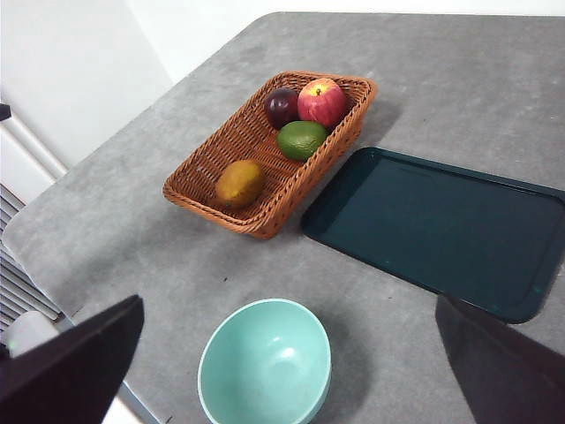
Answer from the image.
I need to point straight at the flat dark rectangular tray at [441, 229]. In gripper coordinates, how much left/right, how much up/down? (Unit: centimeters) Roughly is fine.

16 cm right / 10 cm down

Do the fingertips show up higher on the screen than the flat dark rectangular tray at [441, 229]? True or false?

False

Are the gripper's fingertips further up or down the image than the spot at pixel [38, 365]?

Up

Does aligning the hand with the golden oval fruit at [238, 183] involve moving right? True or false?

False

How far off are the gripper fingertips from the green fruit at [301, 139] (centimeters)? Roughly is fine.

42 cm

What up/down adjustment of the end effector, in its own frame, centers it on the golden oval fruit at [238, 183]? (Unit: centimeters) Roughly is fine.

8 cm down

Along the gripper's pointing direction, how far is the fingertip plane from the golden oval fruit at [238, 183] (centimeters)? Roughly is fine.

38 cm

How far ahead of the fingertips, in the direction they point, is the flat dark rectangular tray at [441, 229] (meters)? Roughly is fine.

0.29 m

